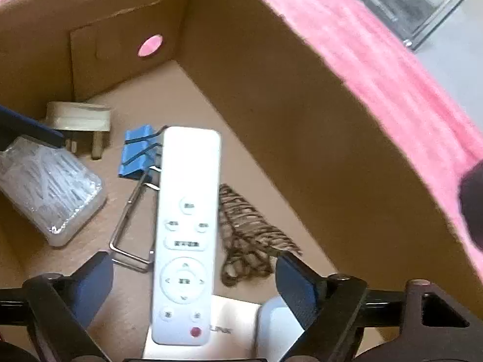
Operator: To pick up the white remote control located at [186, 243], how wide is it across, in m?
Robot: I'd estimate 0.038 metres.
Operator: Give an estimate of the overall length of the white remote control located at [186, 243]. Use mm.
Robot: Approximately 145 millimetres.
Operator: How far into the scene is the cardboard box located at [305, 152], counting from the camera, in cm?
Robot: About 25.0 centimetres.
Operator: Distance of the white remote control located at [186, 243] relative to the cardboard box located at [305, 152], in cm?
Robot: I get 10.4 centimetres.
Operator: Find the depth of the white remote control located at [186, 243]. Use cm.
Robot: It's about 23.0 centimetres away.
